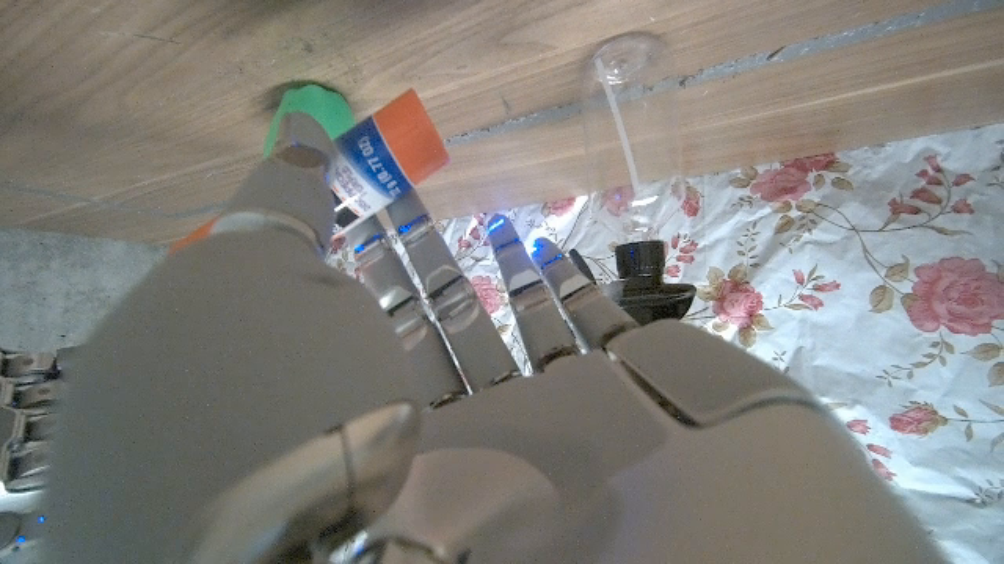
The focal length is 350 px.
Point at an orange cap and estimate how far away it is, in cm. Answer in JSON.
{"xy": [413, 140], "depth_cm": 12.3}
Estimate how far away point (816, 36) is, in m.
0.236
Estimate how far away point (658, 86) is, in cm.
27.1
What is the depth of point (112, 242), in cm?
62.0
